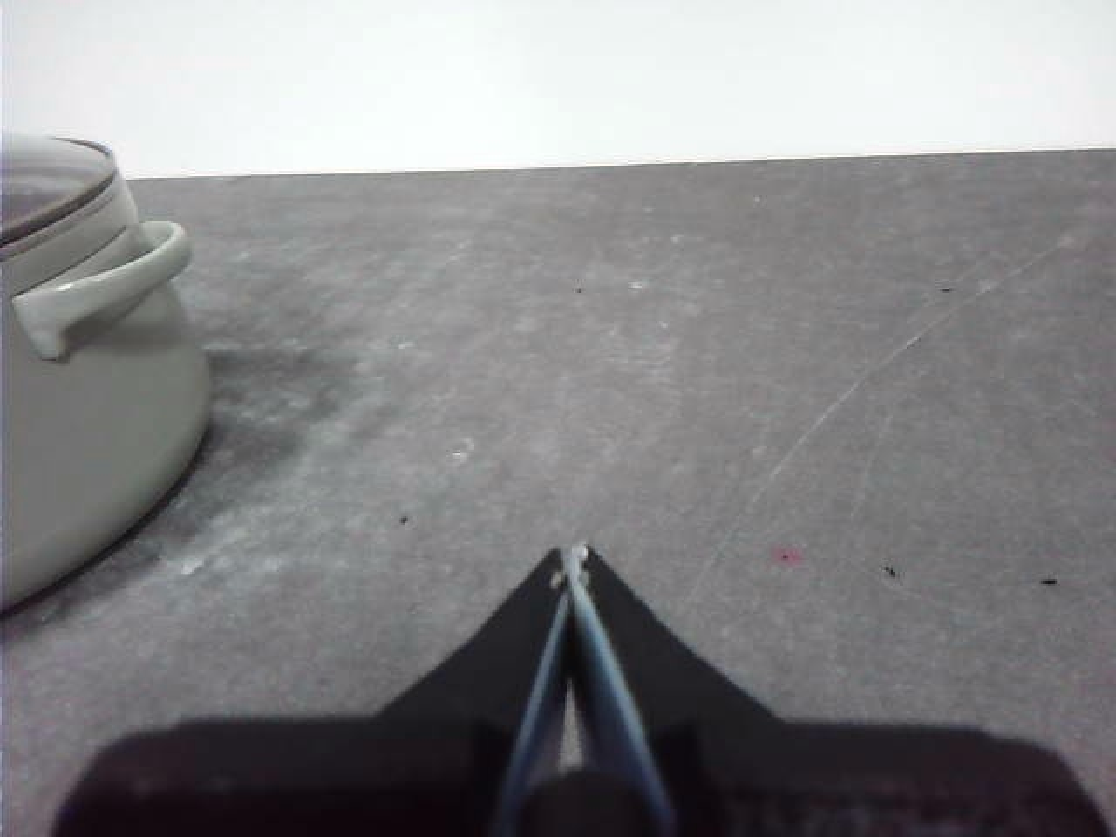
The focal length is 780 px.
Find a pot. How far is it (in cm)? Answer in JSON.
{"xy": [79, 384], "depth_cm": 29.3}
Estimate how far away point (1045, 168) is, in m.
0.66
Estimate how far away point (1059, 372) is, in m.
0.39
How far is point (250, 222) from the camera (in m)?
0.71
